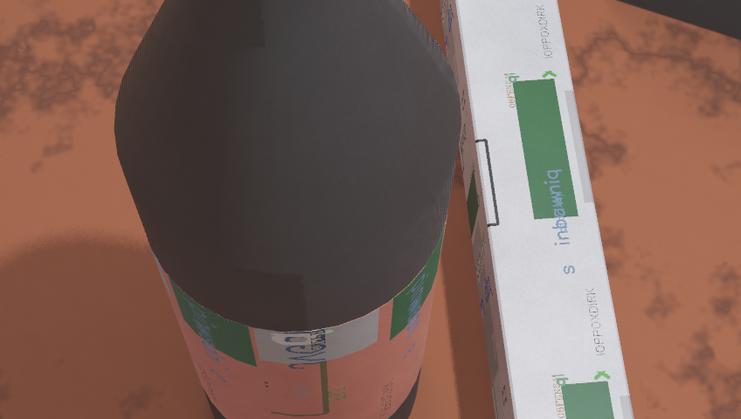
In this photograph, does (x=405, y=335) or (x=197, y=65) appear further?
(x=405, y=335)

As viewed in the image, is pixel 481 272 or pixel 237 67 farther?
pixel 481 272

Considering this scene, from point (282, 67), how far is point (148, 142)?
0.043 m

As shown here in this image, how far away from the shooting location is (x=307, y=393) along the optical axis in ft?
1.076

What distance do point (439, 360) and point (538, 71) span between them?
11.1 cm

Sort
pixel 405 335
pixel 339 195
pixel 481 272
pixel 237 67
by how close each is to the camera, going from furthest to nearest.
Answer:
pixel 481 272 → pixel 405 335 → pixel 339 195 → pixel 237 67

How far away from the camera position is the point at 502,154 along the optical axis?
1.395 feet

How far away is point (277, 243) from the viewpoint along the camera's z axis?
0.245 m

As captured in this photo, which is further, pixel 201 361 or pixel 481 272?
pixel 481 272

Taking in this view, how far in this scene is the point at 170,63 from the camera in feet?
0.756

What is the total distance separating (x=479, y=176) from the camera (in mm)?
425

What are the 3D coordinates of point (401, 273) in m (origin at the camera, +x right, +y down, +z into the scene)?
(0.007, 0.015, 0.277)

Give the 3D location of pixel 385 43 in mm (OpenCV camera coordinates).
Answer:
(3, -31, 230)

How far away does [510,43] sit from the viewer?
445 mm

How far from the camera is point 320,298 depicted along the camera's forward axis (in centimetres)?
26.7

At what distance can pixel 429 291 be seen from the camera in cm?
32.0

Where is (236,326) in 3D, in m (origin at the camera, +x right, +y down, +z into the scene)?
(-0.032, 0.028, 0.287)

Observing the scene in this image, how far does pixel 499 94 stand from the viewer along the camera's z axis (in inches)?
17.15

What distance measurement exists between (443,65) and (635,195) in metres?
0.223

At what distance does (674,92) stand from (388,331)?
0.229 metres

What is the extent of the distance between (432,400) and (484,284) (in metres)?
0.045

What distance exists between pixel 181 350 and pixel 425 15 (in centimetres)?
17.1

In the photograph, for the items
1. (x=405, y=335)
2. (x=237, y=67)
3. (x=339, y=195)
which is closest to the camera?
(x=237, y=67)
